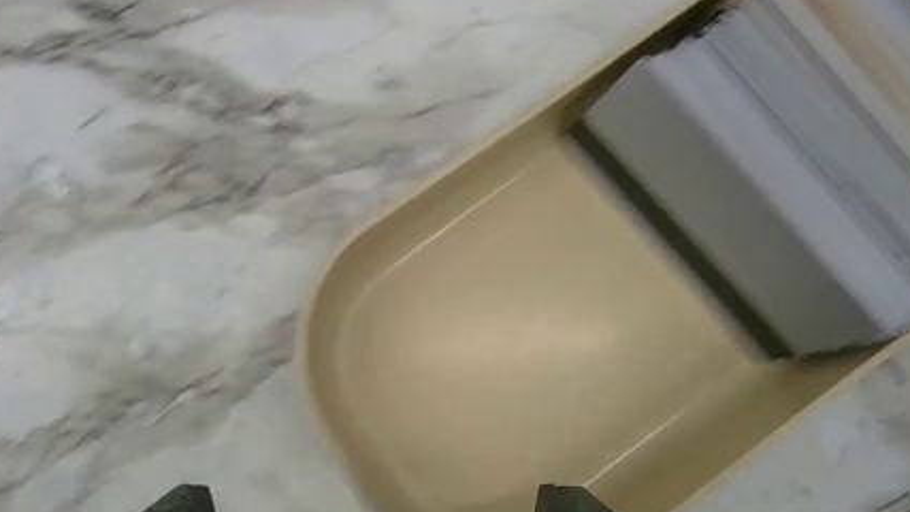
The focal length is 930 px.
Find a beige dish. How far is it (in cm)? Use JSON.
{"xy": [521, 359], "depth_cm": 26.1}
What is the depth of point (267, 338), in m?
0.256
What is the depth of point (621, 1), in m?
0.265
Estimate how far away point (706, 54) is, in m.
0.209
